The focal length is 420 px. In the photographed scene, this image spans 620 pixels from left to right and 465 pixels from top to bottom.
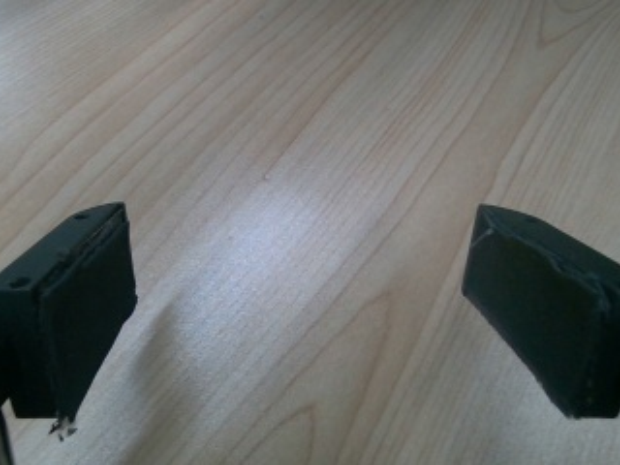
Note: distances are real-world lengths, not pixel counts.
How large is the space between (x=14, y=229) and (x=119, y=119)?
0.052 m

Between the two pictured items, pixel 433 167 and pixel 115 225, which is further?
pixel 433 167

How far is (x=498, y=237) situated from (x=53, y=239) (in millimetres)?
89

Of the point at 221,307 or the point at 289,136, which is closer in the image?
the point at 221,307

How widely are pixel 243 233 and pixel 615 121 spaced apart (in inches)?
5.91

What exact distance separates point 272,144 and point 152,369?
0.276 feet

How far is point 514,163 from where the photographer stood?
0.157 m

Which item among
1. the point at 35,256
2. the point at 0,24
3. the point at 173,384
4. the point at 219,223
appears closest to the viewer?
the point at 35,256

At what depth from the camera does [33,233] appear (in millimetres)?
124

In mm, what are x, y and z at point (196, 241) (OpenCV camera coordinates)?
(-36, 3, 129)

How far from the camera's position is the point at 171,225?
0.131 meters

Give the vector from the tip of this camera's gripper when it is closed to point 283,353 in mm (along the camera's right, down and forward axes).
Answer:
(-7, 32, 5)

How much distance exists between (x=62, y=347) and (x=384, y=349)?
8.3cm

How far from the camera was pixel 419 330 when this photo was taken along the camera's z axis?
124mm

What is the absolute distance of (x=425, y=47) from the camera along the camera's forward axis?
18.2cm

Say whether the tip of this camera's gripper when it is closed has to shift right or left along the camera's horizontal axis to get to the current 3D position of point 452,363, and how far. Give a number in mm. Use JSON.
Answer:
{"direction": "right", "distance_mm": 40}

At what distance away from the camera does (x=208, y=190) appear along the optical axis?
138mm

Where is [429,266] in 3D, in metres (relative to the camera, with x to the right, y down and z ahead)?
(0.037, 0.011, 0.134)

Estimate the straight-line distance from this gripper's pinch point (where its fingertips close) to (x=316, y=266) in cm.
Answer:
2.0

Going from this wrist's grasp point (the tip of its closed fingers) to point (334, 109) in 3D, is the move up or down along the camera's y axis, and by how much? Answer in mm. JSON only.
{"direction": "up", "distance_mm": 48}

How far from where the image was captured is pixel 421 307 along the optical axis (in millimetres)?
128

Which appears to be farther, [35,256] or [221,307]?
[221,307]

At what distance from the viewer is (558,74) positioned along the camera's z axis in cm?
18.1

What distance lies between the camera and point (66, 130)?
0.143 meters

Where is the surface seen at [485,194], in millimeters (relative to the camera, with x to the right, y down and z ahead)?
(59, -13, 149)

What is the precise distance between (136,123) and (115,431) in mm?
102

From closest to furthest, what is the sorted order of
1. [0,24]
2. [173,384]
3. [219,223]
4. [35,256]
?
[35,256] < [173,384] < [219,223] < [0,24]
